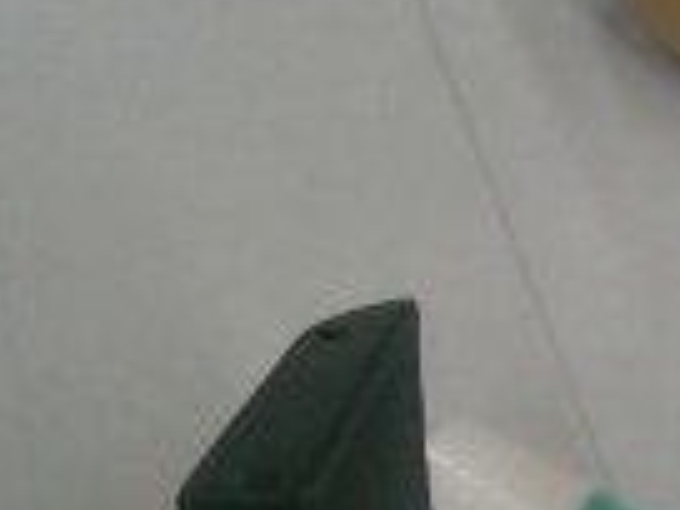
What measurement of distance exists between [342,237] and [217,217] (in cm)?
2.4

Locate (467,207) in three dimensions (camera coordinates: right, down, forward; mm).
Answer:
(25, -9, 212)

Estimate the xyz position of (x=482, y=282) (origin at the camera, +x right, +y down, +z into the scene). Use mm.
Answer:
(27, 5, 204)

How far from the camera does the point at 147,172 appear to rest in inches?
8.89

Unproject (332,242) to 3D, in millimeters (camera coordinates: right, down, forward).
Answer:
(0, -2, 212)

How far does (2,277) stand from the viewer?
0.217 m

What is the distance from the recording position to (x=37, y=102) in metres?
0.239

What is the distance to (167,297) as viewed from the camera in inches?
8.27

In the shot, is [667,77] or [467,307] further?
[667,77]

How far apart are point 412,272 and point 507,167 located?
0.030 meters

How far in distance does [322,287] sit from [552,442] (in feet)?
0.169

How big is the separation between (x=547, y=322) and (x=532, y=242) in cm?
1.7

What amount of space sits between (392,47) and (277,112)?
28 mm

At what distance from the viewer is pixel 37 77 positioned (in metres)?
0.242

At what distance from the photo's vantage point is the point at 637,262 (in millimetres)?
202

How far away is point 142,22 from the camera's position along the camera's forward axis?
247 millimetres

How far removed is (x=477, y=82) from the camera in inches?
8.97

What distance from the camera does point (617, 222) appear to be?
207 millimetres

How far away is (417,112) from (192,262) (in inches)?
2.10
